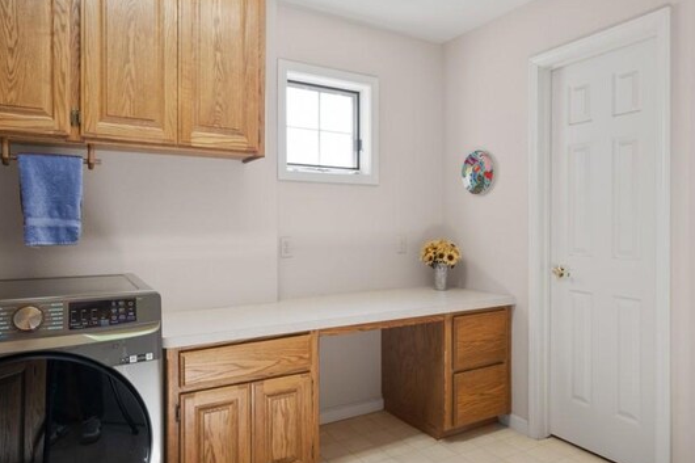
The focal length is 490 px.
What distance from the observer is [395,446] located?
2671 mm

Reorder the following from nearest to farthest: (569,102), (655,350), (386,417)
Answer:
1. (655,350)
2. (569,102)
3. (386,417)

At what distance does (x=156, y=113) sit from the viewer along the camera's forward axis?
2067mm

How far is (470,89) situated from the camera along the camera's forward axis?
3166mm

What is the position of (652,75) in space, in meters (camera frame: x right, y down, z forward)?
(1.42, -0.73, 2.21)

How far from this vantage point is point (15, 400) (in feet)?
5.18

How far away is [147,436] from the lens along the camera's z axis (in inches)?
70.7

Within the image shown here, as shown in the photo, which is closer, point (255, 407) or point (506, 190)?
point (255, 407)

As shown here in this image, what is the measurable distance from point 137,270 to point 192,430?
0.85 metres

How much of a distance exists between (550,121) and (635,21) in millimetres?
647

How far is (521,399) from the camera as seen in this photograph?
9.25 feet

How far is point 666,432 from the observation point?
6.85ft

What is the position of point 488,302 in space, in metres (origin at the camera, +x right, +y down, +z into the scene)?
(0.81, 0.41, 2.77)

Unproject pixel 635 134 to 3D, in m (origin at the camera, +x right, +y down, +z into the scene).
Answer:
(1.39, -0.47, 2.29)

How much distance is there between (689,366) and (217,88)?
7.72ft

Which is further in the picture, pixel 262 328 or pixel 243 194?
pixel 243 194

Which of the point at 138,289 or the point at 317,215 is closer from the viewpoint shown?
the point at 138,289

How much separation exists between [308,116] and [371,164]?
0.50 meters

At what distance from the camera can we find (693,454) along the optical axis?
196cm

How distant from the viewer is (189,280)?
8.23 ft

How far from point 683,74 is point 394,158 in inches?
65.5

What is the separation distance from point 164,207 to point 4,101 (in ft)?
2.66

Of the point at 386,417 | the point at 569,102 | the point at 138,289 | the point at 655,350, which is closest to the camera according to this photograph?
the point at 138,289
